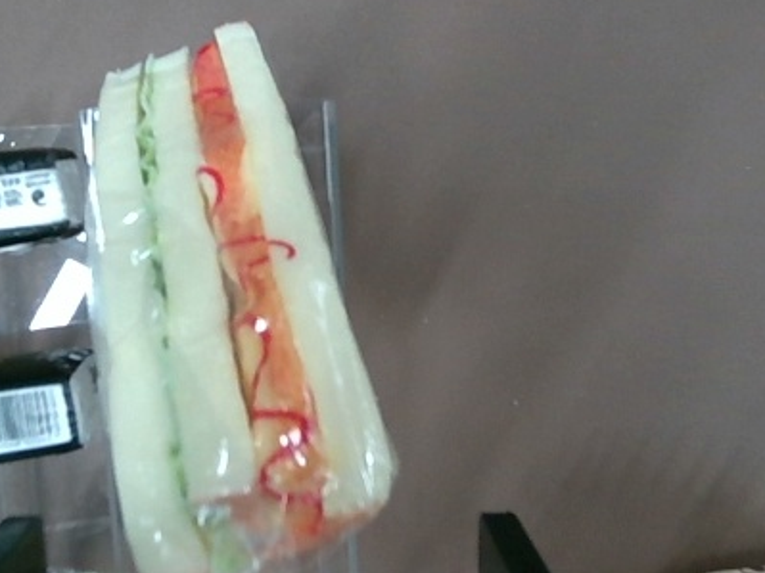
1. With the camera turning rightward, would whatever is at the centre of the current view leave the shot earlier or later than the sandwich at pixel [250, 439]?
later
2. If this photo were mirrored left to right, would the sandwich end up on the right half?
yes
